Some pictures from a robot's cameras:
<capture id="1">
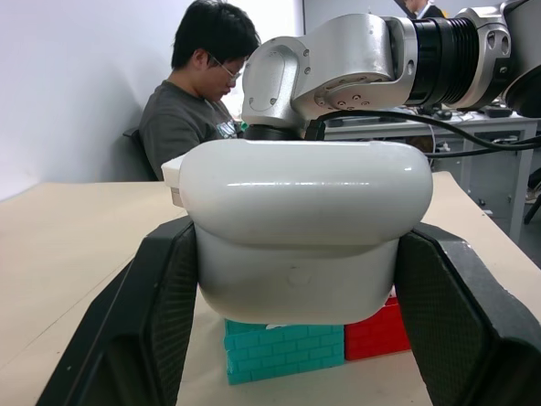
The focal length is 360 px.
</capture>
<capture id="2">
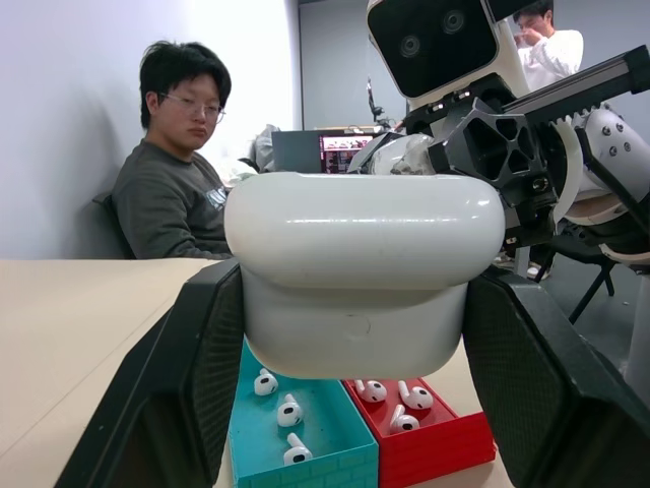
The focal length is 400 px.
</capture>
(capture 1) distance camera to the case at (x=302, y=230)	77 mm
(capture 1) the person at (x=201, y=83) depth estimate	948 mm
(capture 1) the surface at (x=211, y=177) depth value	78 mm
